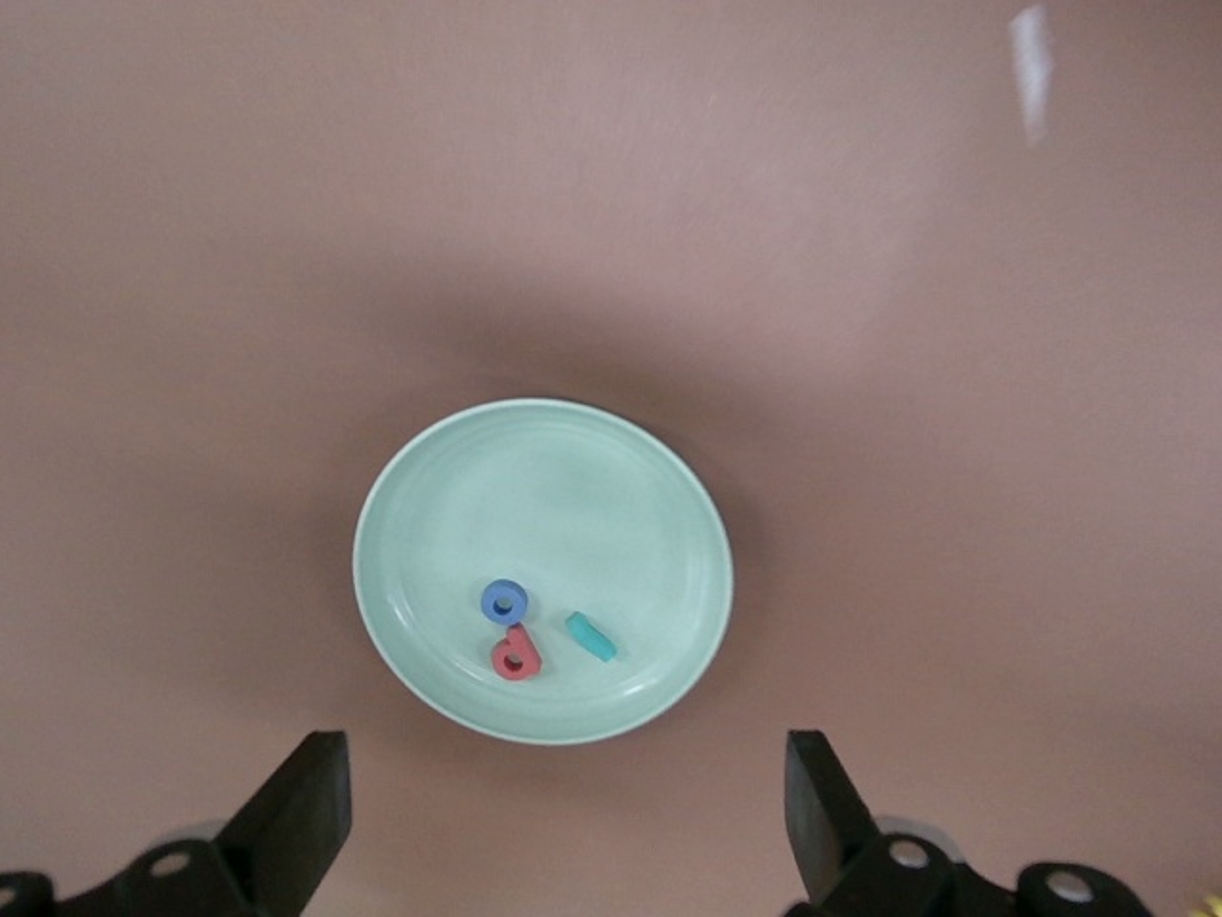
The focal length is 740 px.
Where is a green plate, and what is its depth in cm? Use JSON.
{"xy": [558, 497], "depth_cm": 39.3}
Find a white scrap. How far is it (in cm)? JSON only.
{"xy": [1033, 33], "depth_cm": 32.4}
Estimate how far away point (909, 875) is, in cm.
9.9
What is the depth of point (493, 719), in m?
0.418
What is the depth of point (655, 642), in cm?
41.1
